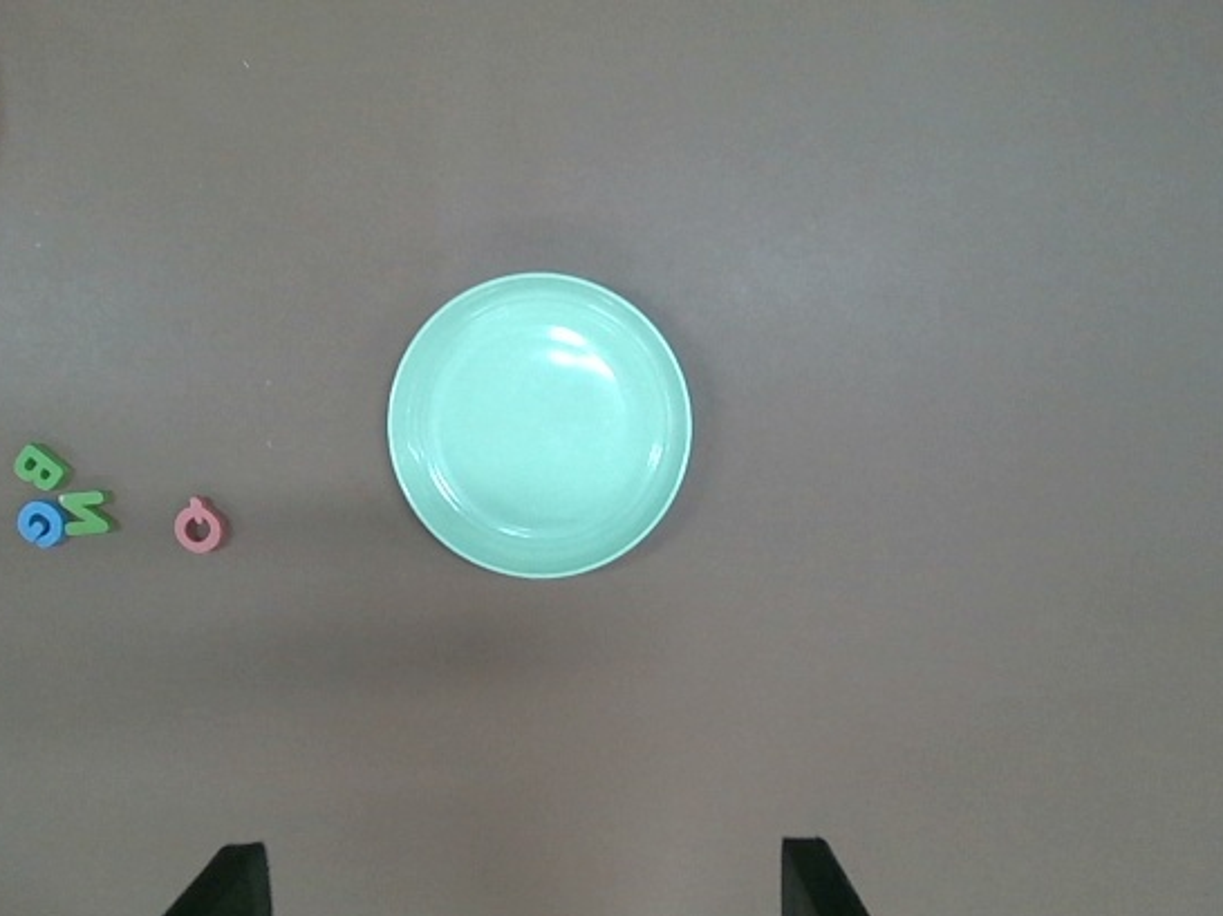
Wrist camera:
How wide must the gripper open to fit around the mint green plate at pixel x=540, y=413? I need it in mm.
197 mm
